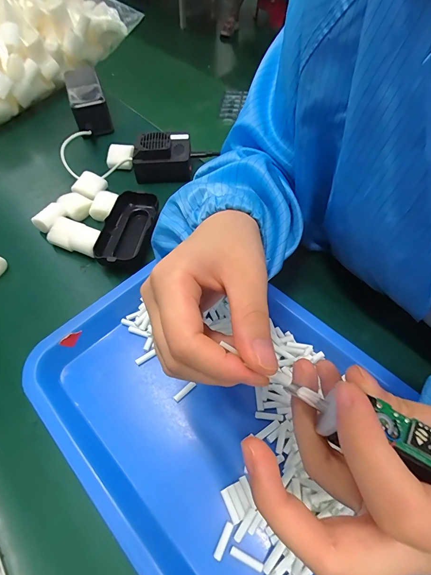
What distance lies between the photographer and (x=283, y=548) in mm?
194

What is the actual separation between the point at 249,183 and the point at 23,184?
1.479 ft

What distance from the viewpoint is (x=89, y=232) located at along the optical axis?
1.147 ft

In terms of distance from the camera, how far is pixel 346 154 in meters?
0.222

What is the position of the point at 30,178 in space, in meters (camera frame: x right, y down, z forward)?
(-0.318, -0.184, 0.507)

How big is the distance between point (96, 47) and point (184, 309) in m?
0.676

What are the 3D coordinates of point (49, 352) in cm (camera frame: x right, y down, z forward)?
(-14.7, 5.9, 25.5)

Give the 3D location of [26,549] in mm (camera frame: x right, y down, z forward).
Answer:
(-134, 186, 194)

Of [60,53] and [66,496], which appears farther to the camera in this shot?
[60,53]

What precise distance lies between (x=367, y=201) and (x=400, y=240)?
0.036 m

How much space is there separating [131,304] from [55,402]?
111 mm

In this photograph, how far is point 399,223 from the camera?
223 millimetres

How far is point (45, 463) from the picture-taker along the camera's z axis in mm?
234

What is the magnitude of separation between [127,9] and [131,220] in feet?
1.621

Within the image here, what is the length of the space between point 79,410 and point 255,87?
332 mm

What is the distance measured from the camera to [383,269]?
248 millimetres

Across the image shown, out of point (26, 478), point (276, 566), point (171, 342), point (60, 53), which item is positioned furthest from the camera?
point (60, 53)

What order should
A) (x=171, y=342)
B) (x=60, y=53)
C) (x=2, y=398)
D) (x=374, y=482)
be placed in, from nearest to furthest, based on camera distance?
(x=374, y=482) → (x=171, y=342) → (x=2, y=398) → (x=60, y=53)

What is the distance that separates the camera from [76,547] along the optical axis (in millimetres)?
203

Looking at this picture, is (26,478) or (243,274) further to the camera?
(26,478)

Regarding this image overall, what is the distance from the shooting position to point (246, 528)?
200mm

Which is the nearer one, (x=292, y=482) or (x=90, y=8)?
(x=292, y=482)

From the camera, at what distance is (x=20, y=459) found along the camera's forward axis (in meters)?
0.229
